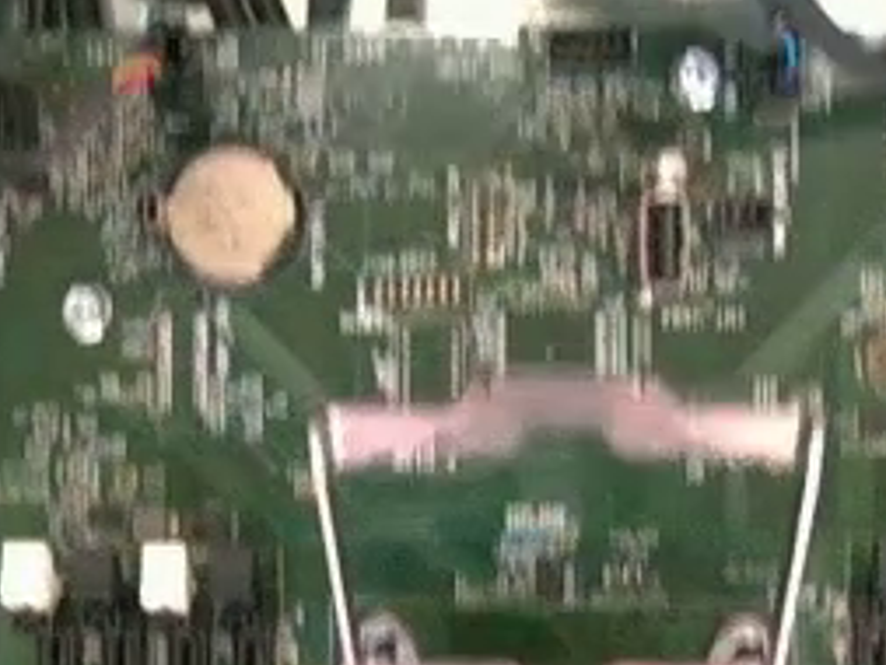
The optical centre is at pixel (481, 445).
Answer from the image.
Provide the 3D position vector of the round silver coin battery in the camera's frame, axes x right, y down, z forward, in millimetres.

-37, -34, 210

